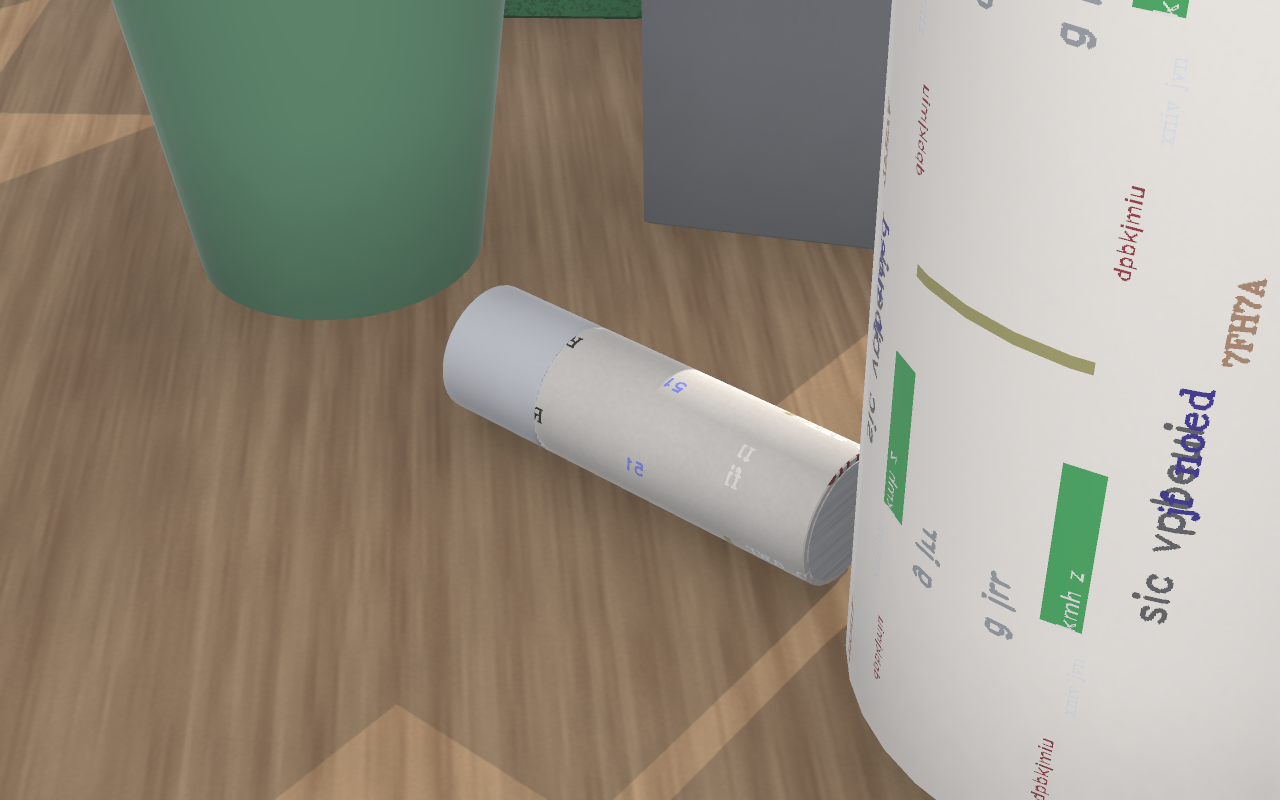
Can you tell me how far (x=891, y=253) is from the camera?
0.694 ft

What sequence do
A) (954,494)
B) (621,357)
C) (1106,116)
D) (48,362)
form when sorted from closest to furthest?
(1106,116) → (954,494) → (621,357) → (48,362)

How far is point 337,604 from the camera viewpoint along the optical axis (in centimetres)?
27.7

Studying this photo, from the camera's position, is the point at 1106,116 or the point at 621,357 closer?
the point at 1106,116

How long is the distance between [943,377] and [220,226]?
162 mm

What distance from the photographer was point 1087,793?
221 mm

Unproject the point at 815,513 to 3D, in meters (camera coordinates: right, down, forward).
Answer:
(0.024, 0.016, 0.266)

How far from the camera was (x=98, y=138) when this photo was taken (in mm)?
390

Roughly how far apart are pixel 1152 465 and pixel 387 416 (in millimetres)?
151

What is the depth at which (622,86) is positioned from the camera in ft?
1.333

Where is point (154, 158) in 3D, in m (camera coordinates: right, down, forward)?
(-0.096, -0.048, 0.383)

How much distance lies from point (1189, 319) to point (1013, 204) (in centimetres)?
2.0

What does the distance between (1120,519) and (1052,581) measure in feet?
0.041

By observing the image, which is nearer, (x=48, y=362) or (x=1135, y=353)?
(x=1135, y=353)

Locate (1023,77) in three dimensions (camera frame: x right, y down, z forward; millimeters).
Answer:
(36, -30, 180)

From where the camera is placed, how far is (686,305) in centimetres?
33.9

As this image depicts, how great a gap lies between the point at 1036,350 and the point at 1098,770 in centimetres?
5.5

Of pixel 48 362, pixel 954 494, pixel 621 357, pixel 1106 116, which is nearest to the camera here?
pixel 1106 116

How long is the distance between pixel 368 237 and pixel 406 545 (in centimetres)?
6.3

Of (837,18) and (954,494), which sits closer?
(954,494)

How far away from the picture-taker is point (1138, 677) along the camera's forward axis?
8.23 inches

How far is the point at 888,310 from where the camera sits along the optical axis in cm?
21.5

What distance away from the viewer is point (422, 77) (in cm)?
30.9
